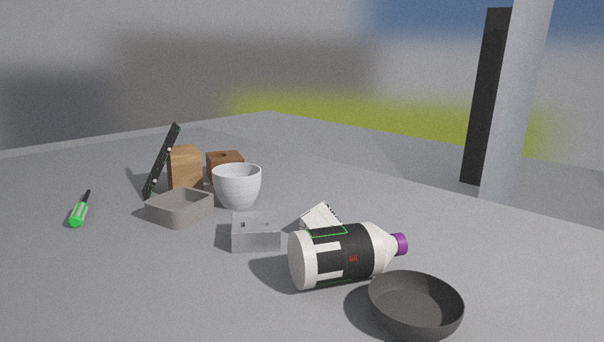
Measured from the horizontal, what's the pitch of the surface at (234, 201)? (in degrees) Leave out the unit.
70
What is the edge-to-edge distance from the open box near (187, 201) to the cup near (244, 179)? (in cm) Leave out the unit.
0.8
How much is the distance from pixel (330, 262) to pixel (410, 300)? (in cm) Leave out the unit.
10.2
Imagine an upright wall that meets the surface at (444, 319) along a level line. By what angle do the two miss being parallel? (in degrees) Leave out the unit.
90
